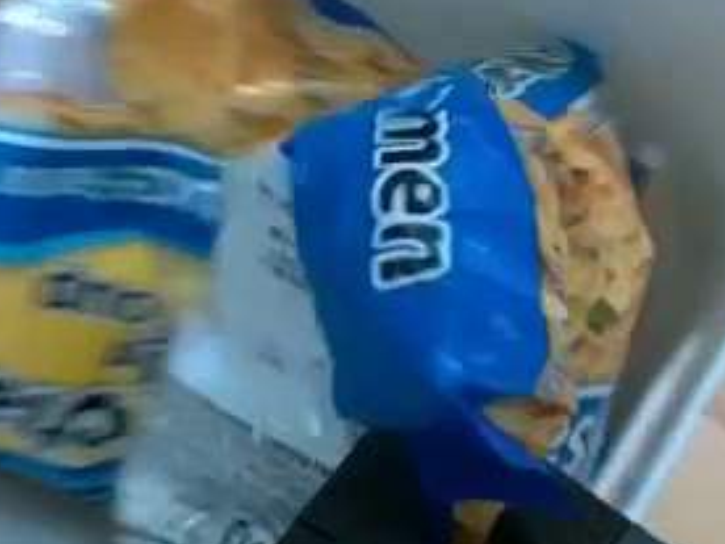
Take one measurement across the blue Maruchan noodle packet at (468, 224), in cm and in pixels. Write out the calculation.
Real span ≈ 4.5 cm
Opposite edges: (432, 78), (536, 493)
Apparent span = √((536 - 432)² + (493 - 78)²) = 428 px
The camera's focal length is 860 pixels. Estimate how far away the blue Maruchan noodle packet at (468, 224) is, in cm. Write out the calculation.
Distance = focal length · real span / apparent span = 860 · 4.5 / 428 = 9.0 cm
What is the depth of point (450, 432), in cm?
8.3
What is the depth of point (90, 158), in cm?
13.2
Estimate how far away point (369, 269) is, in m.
0.085
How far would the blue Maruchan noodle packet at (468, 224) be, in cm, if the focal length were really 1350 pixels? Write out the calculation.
Distance = focal length · real span / apparent span = 1350 · 4.5 / 428 = 14.2 cm
